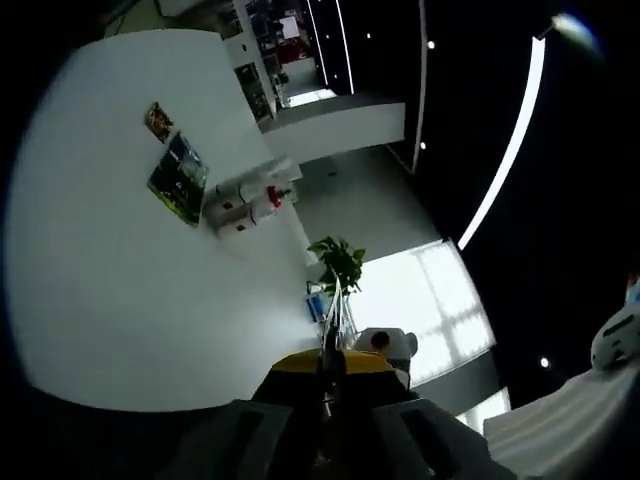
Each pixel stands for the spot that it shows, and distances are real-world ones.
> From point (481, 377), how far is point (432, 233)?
2.15m
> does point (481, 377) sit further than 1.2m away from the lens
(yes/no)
Yes
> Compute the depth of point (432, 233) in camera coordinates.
2.79m
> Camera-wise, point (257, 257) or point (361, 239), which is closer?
Point (257, 257)
